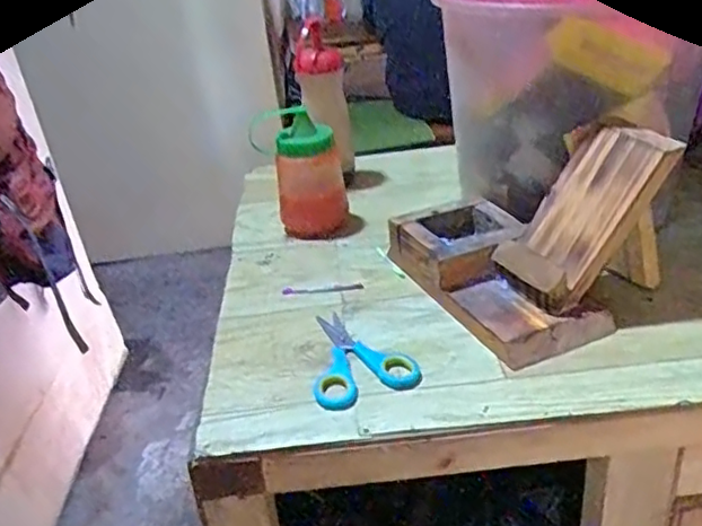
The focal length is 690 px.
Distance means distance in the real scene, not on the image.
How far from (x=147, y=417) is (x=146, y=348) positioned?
34.9 cm

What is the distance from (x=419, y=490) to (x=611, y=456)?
0.263 metres

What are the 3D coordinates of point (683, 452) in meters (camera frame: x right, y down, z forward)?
(0.235, 0.134, 0.489)

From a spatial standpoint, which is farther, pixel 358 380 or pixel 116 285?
pixel 116 285

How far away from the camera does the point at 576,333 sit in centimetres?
53.0

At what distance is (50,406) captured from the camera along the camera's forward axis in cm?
194.1

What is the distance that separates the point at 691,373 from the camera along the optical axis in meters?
0.495

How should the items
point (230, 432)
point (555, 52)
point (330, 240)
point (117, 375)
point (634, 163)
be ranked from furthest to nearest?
point (117, 375) > point (330, 240) > point (555, 52) > point (634, 163) > point (230, 432)

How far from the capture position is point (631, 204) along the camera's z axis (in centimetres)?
53.0

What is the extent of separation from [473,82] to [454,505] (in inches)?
16.60

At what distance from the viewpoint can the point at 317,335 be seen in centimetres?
57.7

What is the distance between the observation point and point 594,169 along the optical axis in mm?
559

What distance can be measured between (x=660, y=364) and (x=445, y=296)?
17.7cm

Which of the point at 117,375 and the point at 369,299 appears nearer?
the point at 369,299

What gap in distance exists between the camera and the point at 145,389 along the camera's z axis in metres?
2.303

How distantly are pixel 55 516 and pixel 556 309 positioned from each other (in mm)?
1666

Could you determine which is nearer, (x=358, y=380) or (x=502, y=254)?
(x=358, y=380)

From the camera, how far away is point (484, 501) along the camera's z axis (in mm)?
716

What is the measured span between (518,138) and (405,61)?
86.32 inches

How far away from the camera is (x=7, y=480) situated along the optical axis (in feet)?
5.516

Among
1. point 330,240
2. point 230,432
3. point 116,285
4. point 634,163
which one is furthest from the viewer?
point 116,285

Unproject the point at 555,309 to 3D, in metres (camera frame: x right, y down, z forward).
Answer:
(0.160, 0.037, 0.541)

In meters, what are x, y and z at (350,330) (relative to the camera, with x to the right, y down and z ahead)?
(0.000, 0.056, 0.576)
